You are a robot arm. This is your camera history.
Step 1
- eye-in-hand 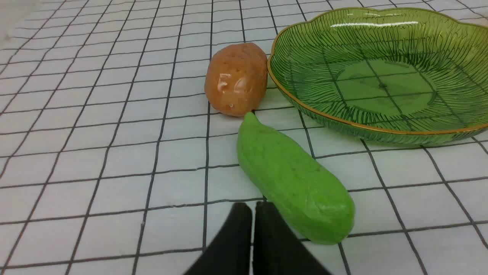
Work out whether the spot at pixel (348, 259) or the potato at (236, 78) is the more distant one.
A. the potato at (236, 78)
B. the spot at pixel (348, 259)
A
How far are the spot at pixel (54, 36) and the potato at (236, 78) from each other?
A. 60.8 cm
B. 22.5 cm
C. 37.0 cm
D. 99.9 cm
C
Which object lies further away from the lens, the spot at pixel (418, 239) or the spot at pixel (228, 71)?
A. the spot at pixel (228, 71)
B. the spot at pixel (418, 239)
A
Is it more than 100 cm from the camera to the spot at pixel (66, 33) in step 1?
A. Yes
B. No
B
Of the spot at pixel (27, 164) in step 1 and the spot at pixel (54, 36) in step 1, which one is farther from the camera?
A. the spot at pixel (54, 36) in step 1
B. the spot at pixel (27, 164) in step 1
A
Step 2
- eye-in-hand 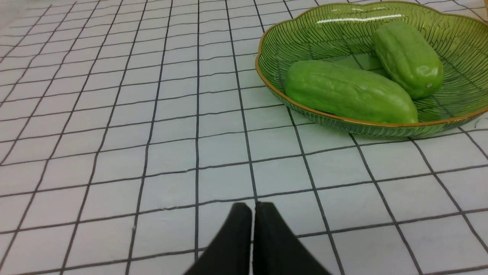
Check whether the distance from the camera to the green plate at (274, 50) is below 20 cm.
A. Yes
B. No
B
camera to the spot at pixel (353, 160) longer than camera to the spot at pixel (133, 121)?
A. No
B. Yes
A
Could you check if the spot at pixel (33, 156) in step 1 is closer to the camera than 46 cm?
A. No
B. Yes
B
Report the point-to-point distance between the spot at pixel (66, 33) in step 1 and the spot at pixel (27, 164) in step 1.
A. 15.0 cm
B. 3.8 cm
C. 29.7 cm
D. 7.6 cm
C
